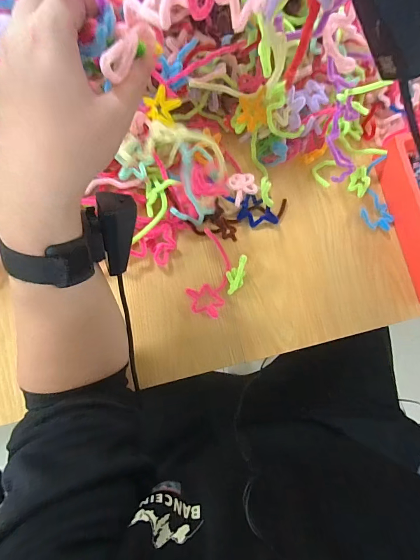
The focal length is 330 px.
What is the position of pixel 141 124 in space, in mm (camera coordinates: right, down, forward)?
(-83, -187, 393)

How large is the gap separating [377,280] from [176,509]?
1.258ft

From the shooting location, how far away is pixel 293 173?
48.4 centimetres

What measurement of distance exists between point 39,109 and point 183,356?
1.010 feet

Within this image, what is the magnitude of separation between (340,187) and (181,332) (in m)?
0.321

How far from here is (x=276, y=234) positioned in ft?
1.511

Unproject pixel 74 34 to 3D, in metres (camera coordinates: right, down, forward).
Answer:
(-0.082, -0.148, 0.196)

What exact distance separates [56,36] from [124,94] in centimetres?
4.8

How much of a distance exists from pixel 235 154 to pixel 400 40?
12.75 inches

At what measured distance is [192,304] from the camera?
16.84 inches

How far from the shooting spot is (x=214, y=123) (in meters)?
0.468

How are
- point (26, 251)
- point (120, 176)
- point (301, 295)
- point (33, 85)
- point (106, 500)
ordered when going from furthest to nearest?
1. point (301, 295)
2. point (120, 176)
3. point (106, 500)
4. point (26, 251)
5. point (33, 85)

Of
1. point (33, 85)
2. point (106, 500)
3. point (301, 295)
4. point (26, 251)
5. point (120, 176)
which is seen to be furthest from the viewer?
point (301, 295)

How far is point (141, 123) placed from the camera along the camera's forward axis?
392mm

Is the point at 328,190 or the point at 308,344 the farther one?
the point at 328,190

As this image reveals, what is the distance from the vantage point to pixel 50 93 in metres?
0.190

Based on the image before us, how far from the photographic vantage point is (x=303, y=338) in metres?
0.436

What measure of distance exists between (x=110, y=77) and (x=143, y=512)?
31.0cm

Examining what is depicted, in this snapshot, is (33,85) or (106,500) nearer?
(33,85)

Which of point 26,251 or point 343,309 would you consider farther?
point 343,309

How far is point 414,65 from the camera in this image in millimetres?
181

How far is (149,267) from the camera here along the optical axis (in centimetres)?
43.8

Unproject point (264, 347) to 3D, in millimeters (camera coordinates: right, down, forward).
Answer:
(72, 89, 432)
